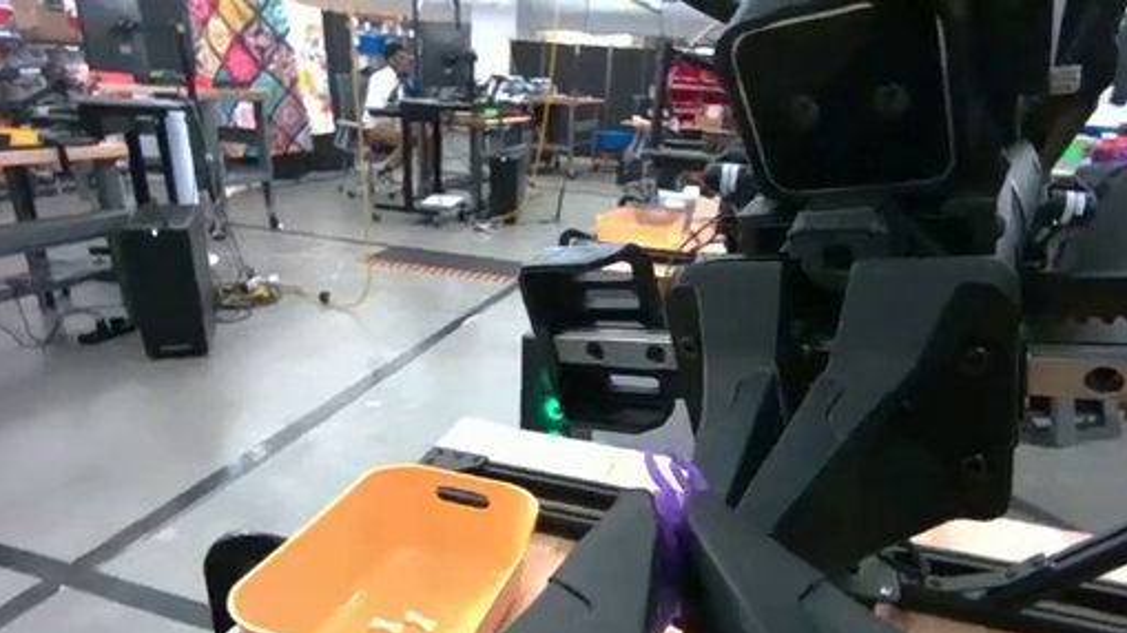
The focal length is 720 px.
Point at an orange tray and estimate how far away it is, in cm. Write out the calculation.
Location: (386, 587)
Opposite edges: (260, 565), (519, 565)
Apparent size = 519 − 260 = 259 px
Actual size ≈ 18.6 cm
Depth = focal length × actual size ÷ apparent size = 720 × 18.6 ÷ 259 = 51.7 cm
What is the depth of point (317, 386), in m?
2.886
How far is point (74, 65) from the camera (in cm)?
351.4
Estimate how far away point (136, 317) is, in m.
3.010
